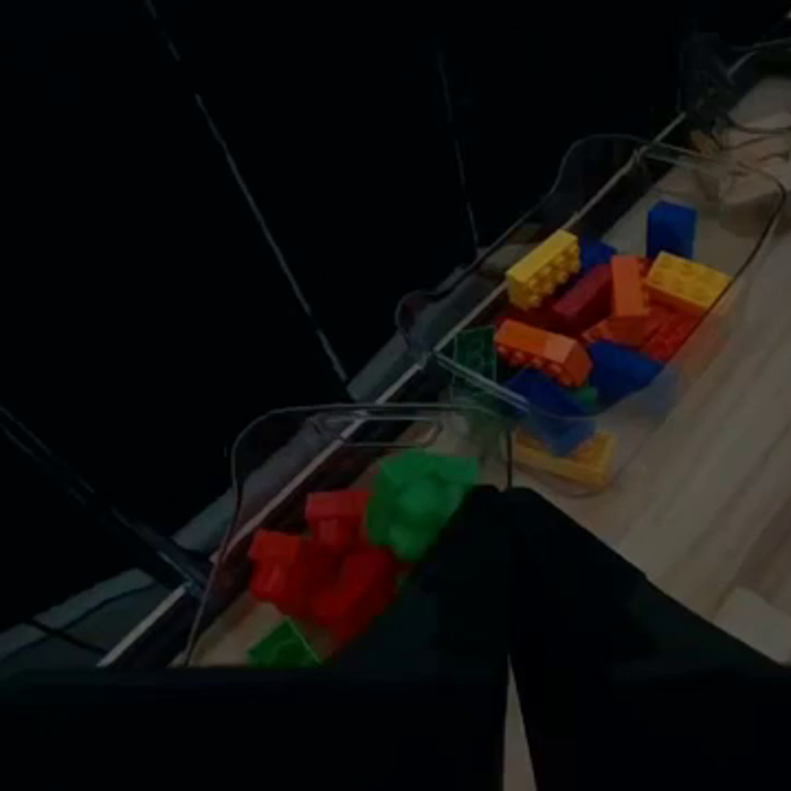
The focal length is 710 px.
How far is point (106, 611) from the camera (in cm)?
153.5
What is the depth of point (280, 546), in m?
0.430
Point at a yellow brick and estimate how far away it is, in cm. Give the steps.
Pixel: (688, 284)
Opposite edges: (649, 271), (719, 296)
Apparent size = √((719 − 649)² + (296 − 271)²) = 74 px
Real size ≈ 5.4 cm
Depth = focal length × real size / apparent size = 710 × 5.4 / 74 = 51.8 cm
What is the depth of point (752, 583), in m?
0.430
